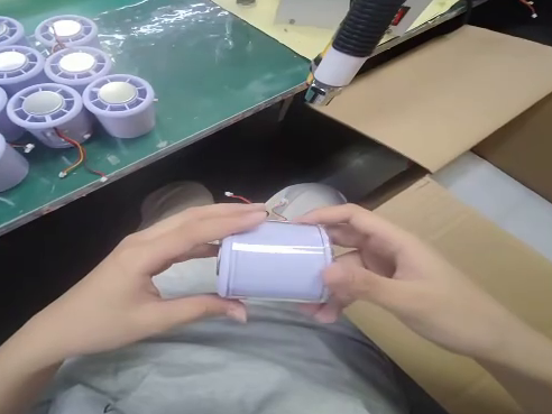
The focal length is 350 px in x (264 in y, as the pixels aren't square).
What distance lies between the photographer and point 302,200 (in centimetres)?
55.5

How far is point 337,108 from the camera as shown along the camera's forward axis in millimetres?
408

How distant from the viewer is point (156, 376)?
349 millimetres

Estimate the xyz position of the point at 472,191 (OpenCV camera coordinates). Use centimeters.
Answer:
(35.5, -4.8, 73.9)

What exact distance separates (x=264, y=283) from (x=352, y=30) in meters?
0.203

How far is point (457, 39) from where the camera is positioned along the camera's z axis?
49.8 centimetres

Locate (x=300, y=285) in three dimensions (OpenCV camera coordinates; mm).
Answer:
(10, 51, 202)

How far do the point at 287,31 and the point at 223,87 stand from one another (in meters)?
0.140

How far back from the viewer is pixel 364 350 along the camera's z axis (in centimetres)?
45.6

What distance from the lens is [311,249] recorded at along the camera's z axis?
20.2 cm

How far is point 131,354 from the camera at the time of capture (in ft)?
1.231

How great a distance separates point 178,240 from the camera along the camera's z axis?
0.192 meters

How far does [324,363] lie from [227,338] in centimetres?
10.5

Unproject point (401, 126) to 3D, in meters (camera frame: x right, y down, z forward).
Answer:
(0.136, -0.118, 0.401)

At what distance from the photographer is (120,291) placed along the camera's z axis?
0.626 feet
